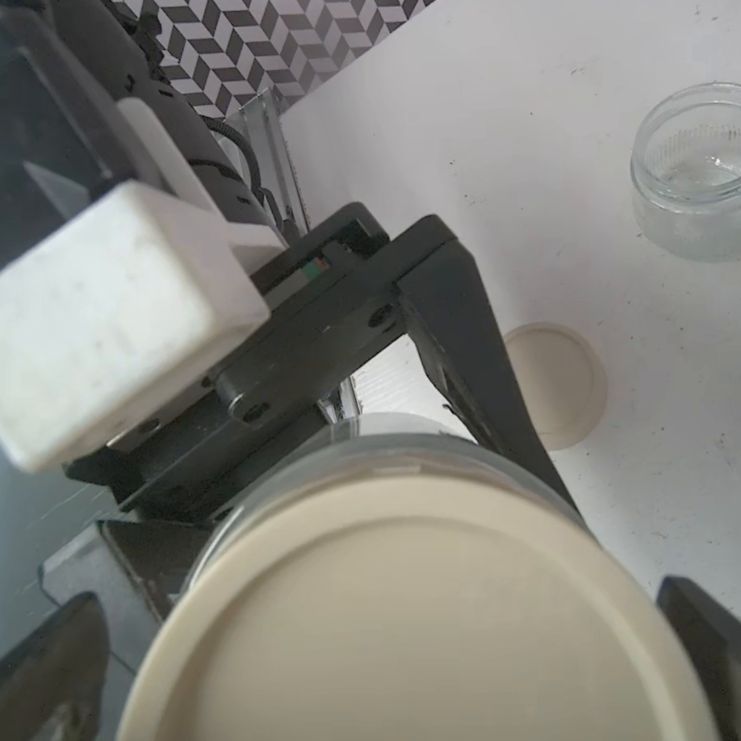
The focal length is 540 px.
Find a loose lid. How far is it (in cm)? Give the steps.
Pixel: (556, 385)
Endpoints: (542, 323), (583, 439)
Span in pixels = sqrt((583 - 542)**2 + (439 - 323)**2) = 123 px
Physical span ~ 7.9 cm
Depth = focal length * physical span / span in pixels = 540 * 7.9 / 123 = 34.7 cm
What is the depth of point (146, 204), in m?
0.060
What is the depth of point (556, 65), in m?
0.480
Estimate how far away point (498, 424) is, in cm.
12.9
